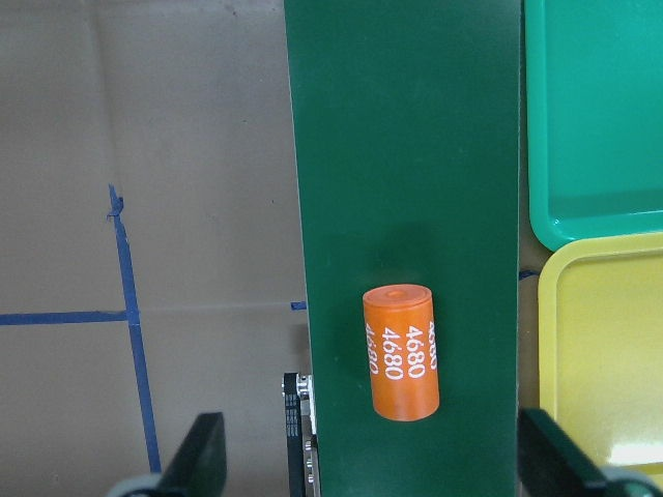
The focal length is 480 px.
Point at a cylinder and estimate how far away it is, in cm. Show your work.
Pixel: (397, 310)
Endpoints: (396, 285), (408, 420)
Apparent size = √((408 - 396)² + (420 - 285)²) = 136 px
Real size ≈ 9.0 cm
Distance = focal length · real size / apparent size = 480 · 9.0 / 136 = 31.8 cm
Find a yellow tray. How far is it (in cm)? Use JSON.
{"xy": [602, 284], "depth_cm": 40.2}
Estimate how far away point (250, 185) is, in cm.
39.1
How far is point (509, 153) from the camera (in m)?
0.315
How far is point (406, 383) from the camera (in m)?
0.311
